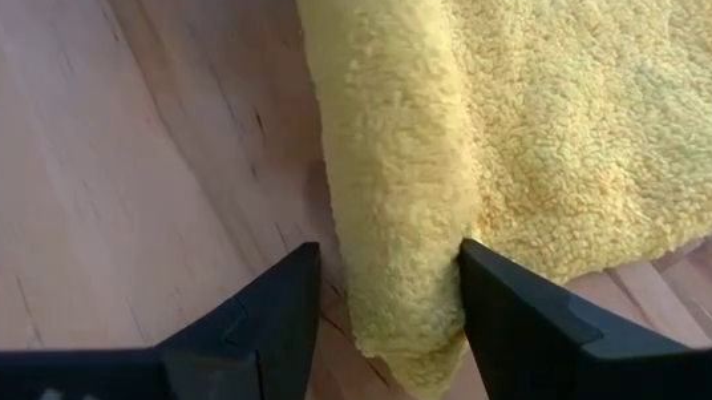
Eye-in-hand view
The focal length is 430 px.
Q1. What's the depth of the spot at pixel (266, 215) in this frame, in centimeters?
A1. about 11.4cm

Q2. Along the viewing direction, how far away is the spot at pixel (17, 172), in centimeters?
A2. about 10.9cm

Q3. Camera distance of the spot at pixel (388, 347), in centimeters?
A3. about 9.8cm

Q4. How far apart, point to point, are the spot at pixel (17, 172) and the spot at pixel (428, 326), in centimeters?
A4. about 11.0cm

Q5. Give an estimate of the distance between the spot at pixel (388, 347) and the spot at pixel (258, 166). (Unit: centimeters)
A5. about 5.8cm

